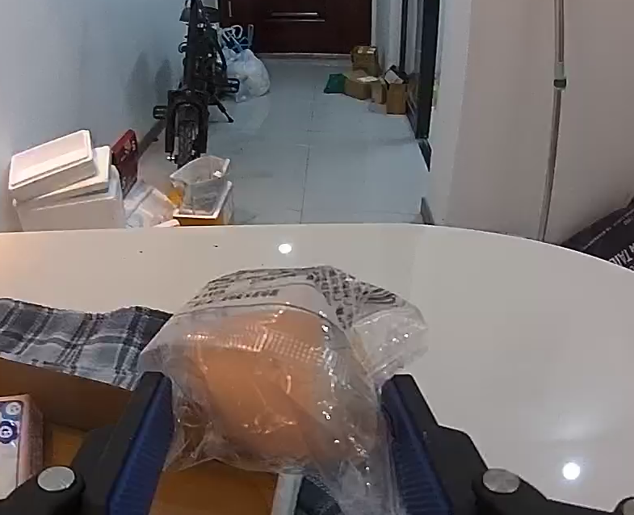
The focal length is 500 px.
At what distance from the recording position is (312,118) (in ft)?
8.70

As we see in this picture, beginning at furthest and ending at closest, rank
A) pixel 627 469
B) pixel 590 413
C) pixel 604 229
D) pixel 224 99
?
pixel 224 99 > pixel 604 229 > pixel 590 413 > pixel 627 469

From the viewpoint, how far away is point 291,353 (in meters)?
0.10

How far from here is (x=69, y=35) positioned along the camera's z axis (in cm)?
144.9

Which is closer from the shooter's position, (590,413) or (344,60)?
(590,413)

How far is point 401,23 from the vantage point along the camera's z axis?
2.70 m

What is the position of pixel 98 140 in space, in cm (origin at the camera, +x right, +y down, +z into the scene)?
(-85.0, -46.6, 178.1)

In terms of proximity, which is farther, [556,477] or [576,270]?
[576,270]

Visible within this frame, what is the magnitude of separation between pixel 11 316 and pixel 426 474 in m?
0.29

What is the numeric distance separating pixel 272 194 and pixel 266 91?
3.896ft

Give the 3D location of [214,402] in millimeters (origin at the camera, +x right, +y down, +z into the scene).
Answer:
(-21, 31, 100)

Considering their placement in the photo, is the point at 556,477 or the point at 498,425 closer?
the point at 556,477

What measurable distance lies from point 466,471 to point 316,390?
3.4 cm

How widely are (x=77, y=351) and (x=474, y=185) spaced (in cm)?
129.2

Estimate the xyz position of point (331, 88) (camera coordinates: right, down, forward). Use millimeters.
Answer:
(105, -1074, 3038)

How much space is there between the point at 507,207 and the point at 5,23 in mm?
1547

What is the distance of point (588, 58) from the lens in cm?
113.9

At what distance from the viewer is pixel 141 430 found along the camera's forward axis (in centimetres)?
9.0

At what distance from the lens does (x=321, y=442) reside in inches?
3.78

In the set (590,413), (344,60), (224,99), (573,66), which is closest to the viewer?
(590,413)

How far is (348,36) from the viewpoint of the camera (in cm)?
364.8

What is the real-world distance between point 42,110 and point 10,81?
0.20 m

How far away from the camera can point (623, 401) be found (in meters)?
0.24
